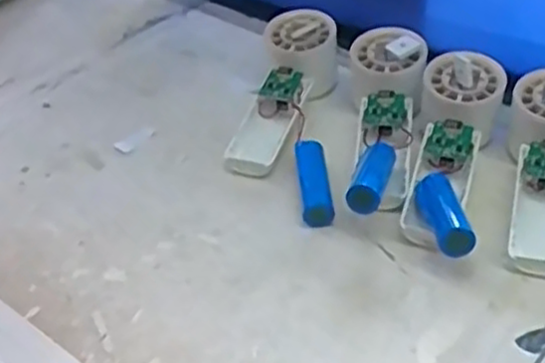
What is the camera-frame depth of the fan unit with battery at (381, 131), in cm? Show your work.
Edge pixels: (389, 26), (383, 211)
Actual span across the line of sight ~ 13.3 cm
Span in the image = sqrt((389 - 383)**2 + (211 - 26)**2) = 185 px
Focal length ~ 740 px
Depth = focal length * actual span / span in the image = 740 * 13.3 / 185 = 53.2 cm
